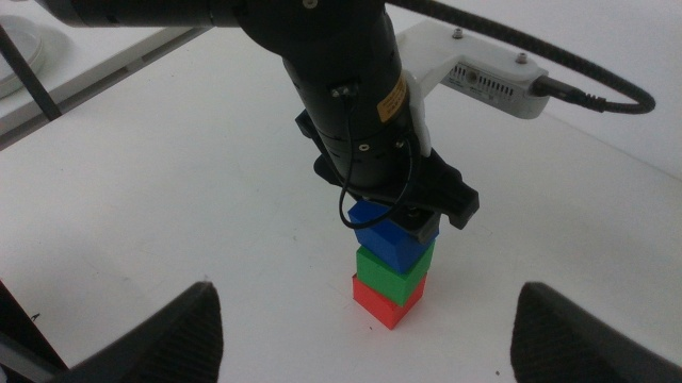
The distance from the camera to the blue cube at column 386, row 239 is 355 millimetres.
In this image, the depth of the spot at column 633, row 237 is roughly 525 millimetres.
The depth of the spot at column 483, row 298 is 487 millimetres.
